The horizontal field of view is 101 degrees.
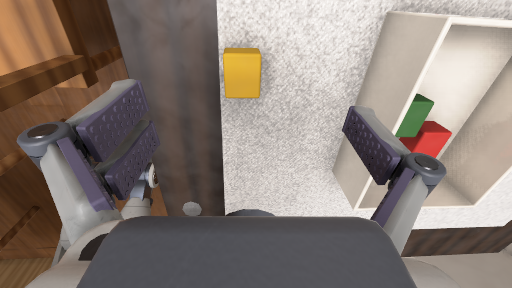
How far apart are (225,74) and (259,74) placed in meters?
0.033

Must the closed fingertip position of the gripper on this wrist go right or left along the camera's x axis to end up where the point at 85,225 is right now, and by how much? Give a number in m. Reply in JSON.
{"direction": "left", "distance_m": 0.039}

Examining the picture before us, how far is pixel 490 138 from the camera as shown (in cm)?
25.9

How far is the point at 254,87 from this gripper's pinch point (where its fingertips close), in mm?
87

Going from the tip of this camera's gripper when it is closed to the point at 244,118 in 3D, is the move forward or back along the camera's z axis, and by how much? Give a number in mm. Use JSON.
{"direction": "forward", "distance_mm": 131}

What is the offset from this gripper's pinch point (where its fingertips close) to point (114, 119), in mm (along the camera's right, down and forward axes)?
(-59, 6, -38)

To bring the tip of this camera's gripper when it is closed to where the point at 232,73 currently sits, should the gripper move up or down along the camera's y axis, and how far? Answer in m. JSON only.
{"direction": "up", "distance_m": 0.050}

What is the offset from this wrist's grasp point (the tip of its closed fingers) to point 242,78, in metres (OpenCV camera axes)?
(-0.009, -0.046, 0.072)

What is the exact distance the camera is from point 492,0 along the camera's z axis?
0.208 meters

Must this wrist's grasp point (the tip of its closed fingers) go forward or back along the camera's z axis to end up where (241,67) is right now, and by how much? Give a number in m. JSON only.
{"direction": "forward", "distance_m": 0.066}

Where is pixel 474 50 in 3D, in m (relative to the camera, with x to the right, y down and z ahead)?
(0.242, -0.103, 0.233)

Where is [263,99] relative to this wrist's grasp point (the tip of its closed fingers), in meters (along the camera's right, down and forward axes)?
(0.013, -0.035, 0.118)

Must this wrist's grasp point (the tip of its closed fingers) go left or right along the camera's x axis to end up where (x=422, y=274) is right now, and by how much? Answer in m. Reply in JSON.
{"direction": "right", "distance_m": 0.035}

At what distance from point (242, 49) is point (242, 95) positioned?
1.73 inches

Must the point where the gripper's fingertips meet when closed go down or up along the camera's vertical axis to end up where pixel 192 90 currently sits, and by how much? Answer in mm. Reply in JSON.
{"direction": "up", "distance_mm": 45}

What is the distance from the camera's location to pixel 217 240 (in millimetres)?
21

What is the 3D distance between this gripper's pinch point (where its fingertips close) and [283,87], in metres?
0.126

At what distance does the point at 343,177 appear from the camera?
0.288 m

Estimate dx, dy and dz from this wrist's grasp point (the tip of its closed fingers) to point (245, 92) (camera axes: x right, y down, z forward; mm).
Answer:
(-7, -35, 80)

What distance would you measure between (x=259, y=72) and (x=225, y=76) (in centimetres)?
3.3
